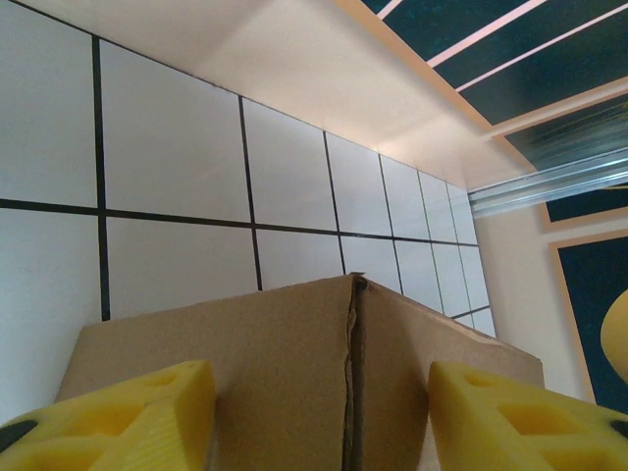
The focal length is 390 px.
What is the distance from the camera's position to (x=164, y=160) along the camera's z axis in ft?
0.736

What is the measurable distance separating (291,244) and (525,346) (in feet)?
1.717

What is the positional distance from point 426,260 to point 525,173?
0.262m

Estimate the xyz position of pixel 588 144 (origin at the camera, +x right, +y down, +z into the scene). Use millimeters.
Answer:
(363, -122, 505)

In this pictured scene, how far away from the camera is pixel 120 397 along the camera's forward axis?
0.072 metres

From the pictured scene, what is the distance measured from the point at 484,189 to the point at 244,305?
0.637 m

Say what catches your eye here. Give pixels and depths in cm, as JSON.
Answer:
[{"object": "paper box", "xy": [276, 354], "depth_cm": 9.6}]

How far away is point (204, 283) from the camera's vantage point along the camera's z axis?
22.9cm

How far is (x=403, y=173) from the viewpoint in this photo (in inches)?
18.78

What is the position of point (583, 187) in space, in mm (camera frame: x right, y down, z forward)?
(413, -76, 586)

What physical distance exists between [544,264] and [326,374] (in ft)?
2.140

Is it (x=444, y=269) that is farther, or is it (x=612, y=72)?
(x=444, y=269)

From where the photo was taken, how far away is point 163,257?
0.695 ft

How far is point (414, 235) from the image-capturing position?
1.519 feet

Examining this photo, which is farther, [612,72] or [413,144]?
[413,144]

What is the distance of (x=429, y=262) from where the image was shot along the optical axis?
0.480 meters

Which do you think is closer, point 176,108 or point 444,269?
point 176,108

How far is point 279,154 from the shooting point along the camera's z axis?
30.4 centimetres
